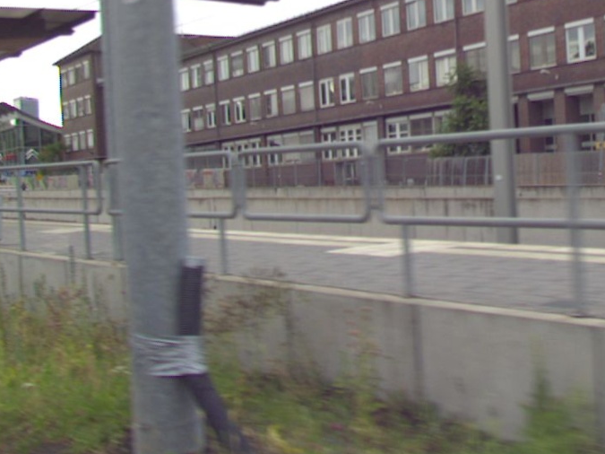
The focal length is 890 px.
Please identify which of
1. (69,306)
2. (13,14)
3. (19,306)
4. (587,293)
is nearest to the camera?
(587,293)

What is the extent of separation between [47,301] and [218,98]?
7294 centimetres

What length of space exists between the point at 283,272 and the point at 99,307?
9.27 ft

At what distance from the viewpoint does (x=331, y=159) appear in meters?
65.5

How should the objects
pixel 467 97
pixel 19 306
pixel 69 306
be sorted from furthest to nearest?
1. pixel 467 97
2. pixel 19 306
3. pixel 69 306

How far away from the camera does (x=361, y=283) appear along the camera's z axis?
228 inches

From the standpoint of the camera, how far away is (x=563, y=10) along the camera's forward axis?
45510 millimetres

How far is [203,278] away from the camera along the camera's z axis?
6660mm

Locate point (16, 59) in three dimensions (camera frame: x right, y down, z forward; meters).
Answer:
(-5.00, -2.90, 16.35)

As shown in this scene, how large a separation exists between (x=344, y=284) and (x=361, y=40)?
57.4 m

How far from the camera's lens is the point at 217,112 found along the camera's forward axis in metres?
79.9

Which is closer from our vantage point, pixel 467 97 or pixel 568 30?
pixel 568 30

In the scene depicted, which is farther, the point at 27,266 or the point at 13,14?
the point at 13,14

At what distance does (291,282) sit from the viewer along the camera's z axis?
5687mm

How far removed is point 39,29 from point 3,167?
168 inches

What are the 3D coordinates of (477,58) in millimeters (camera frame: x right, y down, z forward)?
(10367, -9651, 51557)

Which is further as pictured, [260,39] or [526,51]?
[260,39]

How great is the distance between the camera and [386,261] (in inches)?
279

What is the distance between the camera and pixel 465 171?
4831 cm

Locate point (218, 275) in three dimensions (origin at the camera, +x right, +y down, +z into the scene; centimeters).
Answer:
(-59, 34, 662)

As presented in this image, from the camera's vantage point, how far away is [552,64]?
4655 centimetres

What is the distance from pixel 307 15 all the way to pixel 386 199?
6205cm

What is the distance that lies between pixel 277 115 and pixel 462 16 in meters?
22.5
